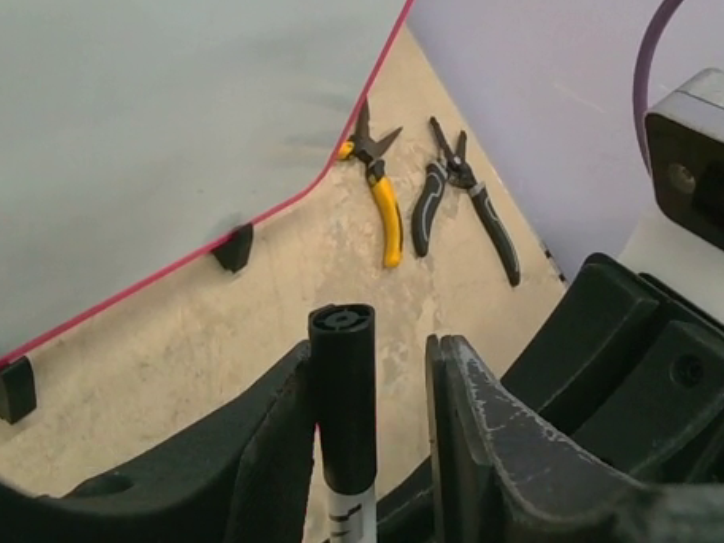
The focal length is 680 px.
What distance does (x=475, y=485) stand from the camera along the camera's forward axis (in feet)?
0.236

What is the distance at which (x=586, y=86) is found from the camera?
2.163 feet

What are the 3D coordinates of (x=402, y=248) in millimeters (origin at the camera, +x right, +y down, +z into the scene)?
(33, -18, 533)

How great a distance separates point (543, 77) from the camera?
68.2 cm

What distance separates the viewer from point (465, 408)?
0.325 ft

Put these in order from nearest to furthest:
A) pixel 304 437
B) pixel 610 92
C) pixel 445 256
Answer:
pixel 304 437 → pixel 445 256 → pixel 610 92

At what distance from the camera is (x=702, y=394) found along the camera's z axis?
15.8cm

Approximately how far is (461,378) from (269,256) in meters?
0.357

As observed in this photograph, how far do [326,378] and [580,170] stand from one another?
0.632 m

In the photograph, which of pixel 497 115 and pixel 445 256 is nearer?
pixel 445 256

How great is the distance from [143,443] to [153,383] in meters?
0.032

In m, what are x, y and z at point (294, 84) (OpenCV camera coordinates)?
(-0.034, -0.095, 0.347)

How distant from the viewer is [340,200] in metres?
0.523

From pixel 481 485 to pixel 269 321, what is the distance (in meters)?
0.372

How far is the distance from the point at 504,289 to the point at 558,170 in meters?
0.175

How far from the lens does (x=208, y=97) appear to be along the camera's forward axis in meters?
0.296

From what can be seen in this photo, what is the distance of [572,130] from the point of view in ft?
2.247

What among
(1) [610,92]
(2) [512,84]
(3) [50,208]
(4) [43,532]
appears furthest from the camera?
(2) [512,84]

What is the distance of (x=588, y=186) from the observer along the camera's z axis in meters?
0.696

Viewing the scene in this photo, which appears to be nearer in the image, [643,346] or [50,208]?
[643,346]

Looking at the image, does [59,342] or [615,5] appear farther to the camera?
[615,5]

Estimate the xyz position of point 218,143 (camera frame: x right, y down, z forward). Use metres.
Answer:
(-0.068, -0.061, 0.330)

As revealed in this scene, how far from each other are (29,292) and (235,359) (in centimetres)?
14.1
